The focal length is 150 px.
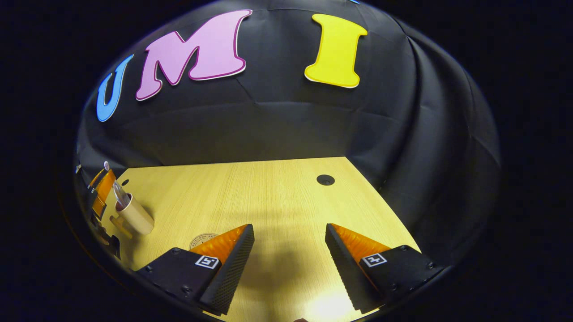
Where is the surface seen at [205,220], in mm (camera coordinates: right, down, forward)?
(-174, 135, 250)

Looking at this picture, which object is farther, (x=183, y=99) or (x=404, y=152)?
(x=404, y=152)

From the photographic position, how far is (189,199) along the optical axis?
301mm

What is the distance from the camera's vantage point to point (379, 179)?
57.7 centimetres

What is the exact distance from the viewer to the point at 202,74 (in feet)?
0.801

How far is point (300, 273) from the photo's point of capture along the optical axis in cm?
16.7

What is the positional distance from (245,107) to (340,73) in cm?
28.5

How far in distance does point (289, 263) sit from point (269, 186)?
0.222m

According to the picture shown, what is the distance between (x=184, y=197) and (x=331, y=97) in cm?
51.6

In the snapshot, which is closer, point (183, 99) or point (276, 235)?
point (276, 235)

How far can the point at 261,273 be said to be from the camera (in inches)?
6.52

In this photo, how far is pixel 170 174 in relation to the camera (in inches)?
15.53

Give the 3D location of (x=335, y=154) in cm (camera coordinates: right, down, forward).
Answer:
(18.0, -4.6, 51.6)

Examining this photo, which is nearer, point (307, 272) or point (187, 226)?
point (307, 272)

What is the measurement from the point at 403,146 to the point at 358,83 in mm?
341

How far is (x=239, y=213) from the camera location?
280 mm

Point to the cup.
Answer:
(134, 215)

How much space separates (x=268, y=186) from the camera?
1.202 ft
